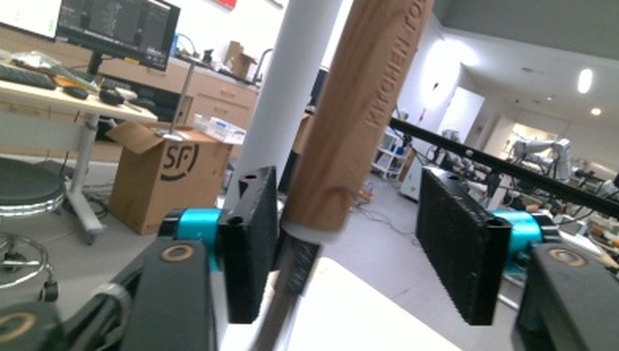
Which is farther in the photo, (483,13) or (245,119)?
(483,13)

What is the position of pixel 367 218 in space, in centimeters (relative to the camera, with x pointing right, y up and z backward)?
(60.9, -45.9, -360.1)

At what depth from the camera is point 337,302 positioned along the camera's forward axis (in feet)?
2.106

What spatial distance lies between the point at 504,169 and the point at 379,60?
1.153 m

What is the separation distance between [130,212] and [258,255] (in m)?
1.993

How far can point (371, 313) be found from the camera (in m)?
0.656

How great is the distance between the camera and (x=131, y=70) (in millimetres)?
2323

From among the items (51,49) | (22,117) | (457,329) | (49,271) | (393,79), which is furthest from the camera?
(457,329)

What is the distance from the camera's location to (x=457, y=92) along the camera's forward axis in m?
5.721

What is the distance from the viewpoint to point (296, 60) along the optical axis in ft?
0.420

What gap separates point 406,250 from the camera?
314.4 cm

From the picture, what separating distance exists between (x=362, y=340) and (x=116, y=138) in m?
1.586

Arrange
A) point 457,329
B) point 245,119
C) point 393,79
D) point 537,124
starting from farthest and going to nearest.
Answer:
point 537,124 > point 245,119 > point 457,329 > point 393,79

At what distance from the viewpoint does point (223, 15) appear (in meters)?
3.114

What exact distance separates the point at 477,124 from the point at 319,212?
6.335 meters

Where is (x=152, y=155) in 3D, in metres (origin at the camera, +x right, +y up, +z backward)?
(-0.783, 0.098, -1.722)

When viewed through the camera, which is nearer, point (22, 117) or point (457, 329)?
point (22, 117)

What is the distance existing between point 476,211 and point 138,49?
1.919 meters

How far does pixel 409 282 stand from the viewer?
2.486 m

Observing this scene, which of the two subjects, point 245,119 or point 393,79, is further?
point 245,119

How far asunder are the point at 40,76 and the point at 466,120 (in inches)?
223.67

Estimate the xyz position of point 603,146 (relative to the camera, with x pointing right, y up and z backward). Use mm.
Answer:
(4221, 418, -4788)

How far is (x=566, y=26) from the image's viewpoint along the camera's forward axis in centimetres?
481.0
